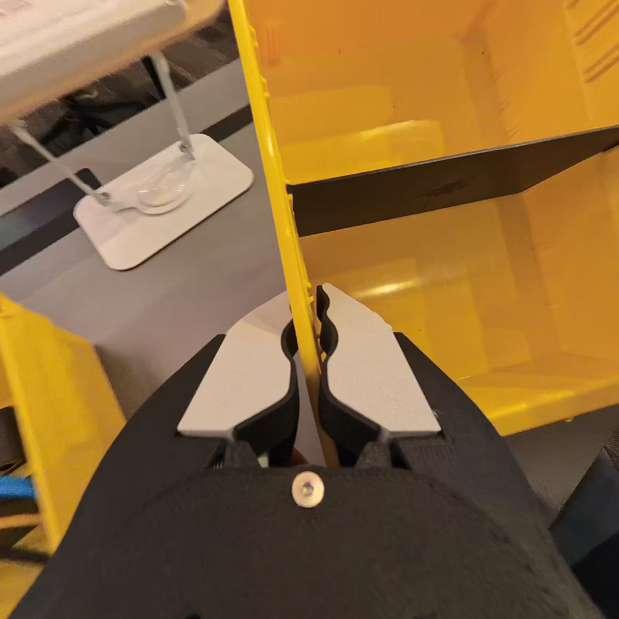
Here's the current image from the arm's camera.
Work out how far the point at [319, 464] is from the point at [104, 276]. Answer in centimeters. Approximately 33.4 centimeters.
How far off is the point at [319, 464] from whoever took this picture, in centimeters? Approximately 22.2 centimeters.
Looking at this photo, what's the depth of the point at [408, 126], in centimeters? Approximately 19.6 centimeters.
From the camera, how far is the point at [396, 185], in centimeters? Approximately 14.4 centimeters.
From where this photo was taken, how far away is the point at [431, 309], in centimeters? Approximately 19.3 centimeters.
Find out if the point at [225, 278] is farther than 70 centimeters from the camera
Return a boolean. False
